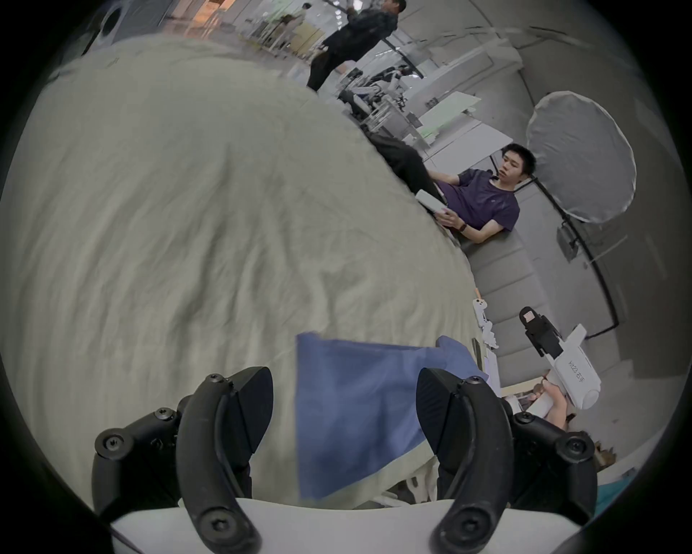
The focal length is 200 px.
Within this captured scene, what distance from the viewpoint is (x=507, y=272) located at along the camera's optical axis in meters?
0.882

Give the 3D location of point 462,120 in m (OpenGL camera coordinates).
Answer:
(2.214, 3.002, -2.726)

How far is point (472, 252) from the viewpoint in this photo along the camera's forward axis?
1.053 metres

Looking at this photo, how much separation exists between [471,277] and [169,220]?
3.831ft

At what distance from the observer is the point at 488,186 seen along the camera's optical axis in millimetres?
936

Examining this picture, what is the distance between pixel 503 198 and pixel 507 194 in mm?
48

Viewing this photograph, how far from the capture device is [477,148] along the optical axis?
2.317 metres

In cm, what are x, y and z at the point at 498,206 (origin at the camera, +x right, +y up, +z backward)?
(82.6, 38.6, -87.1)

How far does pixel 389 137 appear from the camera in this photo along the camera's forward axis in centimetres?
70.8

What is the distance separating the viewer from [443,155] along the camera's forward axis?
2788 mm

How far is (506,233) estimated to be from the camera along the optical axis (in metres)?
0.936

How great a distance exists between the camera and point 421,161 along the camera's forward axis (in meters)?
0.686

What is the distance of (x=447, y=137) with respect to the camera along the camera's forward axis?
9.545 feet

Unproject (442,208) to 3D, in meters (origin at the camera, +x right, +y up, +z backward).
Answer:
(0.416, 0.304, -0.801)

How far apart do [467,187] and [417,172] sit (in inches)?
20.61

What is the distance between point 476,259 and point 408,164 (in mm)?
687
